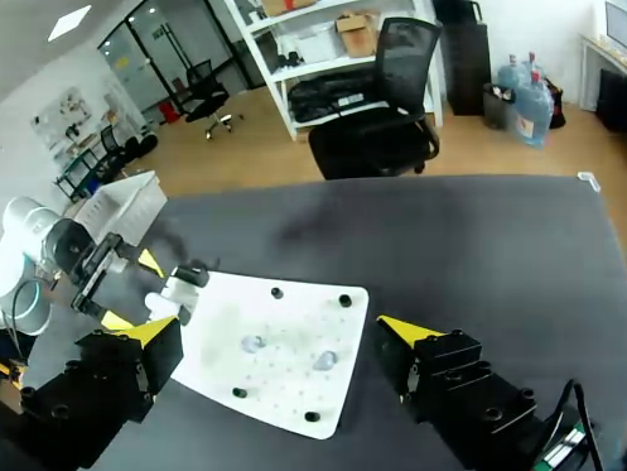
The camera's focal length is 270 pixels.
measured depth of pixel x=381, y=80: 106cm.
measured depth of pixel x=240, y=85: 355cm.
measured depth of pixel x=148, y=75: 341cm.
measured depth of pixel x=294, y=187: 44cm.
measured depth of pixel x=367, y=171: 95cm.
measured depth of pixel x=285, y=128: 233cm.
